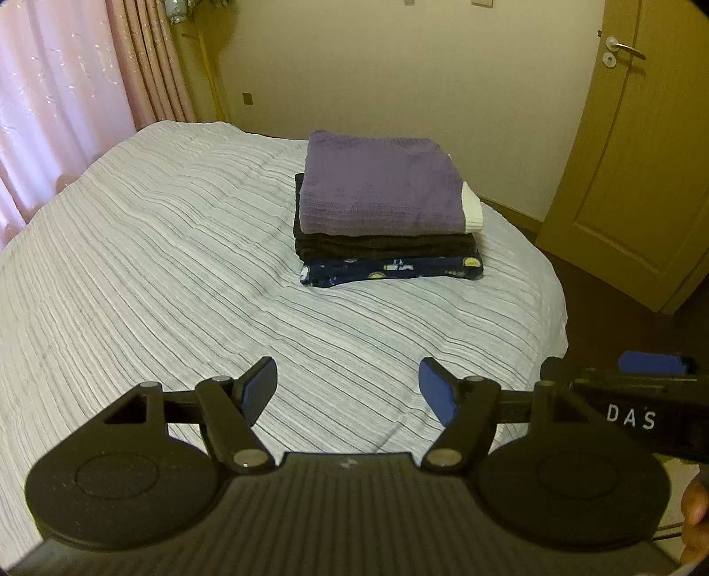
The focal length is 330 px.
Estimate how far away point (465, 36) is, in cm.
102.3
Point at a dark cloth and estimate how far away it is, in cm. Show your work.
Location: (326, 273)
Endpoints: (300, 276), (482, 264)
Apparent span = √((482 − 300)² + (276 − 264)²) = 182 px
Real span ≈ 30.9 cm
Distance from the camera = focal length × real span ÷ apparent span = 330 × 30.9 ÷ 182 = 56.0 cm
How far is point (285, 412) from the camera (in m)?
0.40
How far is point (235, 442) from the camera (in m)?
0.07
